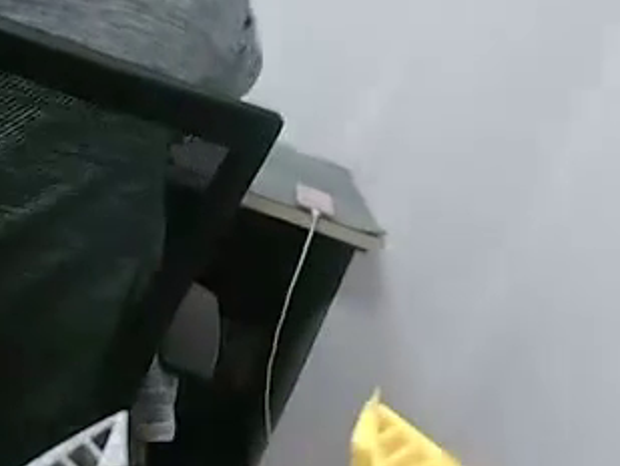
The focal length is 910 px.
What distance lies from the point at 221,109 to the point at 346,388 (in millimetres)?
1161

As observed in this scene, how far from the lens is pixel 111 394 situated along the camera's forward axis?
2.564ft

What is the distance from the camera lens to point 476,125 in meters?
1.683

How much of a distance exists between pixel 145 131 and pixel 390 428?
0.612m

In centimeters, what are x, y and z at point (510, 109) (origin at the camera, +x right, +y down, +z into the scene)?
(34.7, -21.5, 166.9)

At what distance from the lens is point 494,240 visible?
1700 millimetres

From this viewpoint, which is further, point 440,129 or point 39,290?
point 440,129

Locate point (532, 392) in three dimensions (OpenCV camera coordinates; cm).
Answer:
(33.7, 24.5, 144.2)

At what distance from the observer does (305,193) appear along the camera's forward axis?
1.551m

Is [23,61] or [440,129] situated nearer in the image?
[23,61]

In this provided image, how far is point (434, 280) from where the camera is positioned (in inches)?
68.06

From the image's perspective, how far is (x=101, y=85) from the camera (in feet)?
2.183

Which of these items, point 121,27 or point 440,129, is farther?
point 440,129

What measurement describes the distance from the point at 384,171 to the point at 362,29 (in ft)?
0.852

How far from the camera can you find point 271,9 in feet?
5.550

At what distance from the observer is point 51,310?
2.395 feet

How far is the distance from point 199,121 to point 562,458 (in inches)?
33.60

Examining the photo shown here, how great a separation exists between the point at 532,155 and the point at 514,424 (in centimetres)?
48.9

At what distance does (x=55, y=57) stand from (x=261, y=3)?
3.561ft

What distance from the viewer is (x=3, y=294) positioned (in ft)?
2.337

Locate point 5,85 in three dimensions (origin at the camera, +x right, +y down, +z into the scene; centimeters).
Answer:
(-22.5, -11.0, 65.7)
